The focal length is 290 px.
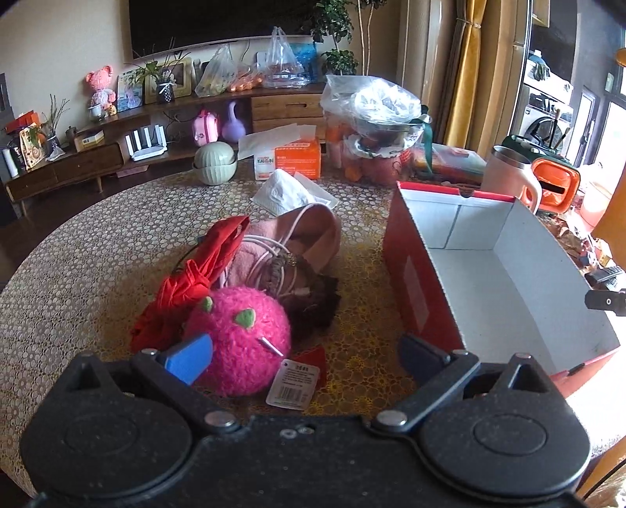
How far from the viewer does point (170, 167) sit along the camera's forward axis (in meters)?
1.617

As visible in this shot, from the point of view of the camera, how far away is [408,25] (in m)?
1.138

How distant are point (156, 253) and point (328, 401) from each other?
320 mm

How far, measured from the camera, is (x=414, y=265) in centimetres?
27.0

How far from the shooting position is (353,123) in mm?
454

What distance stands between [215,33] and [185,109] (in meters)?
0.530

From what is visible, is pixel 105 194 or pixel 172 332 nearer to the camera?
pixel 172 332

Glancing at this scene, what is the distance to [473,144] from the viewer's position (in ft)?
4.600

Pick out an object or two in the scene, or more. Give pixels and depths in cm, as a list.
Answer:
- folded red umbrella [200, 274]: 26.6 cm
- orange tissue carton [294, 158]: 51.4 cm
- green jar [215, 162]: 49.5 cm
- paper tag [293, 385]: 23.2 cm

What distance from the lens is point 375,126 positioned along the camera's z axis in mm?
447

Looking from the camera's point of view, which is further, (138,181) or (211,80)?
(138,181)

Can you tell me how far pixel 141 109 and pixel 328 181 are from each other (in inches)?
59.63

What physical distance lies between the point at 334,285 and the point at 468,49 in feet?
5.244

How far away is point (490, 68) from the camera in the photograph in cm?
106.4

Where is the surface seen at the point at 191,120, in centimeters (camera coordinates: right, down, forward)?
(-73.1, -92.0, 157.3)

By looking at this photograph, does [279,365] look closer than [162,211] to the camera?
Yes

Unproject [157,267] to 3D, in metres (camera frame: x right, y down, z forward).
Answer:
(-0.210, 0.001, 0.374)

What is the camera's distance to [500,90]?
3.688 feet
